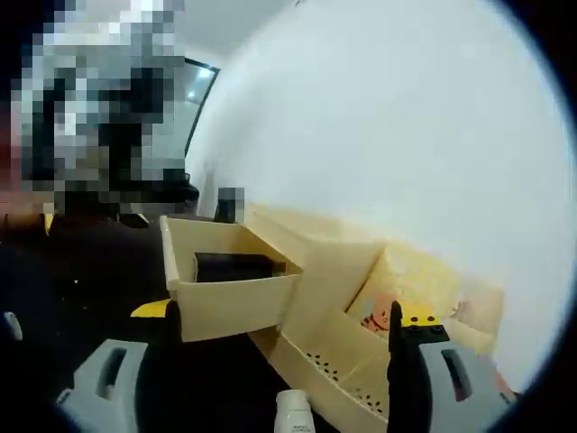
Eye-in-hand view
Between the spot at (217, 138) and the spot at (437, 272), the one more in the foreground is the spot at (437, 272).
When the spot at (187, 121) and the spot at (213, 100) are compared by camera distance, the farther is the spot at (187, 121).
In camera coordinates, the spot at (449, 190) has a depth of 0.22 meters.
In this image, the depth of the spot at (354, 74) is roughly 0.36 meters.
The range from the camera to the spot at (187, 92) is 1.84 meters.
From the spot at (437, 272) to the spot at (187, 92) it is 2.78 meters.
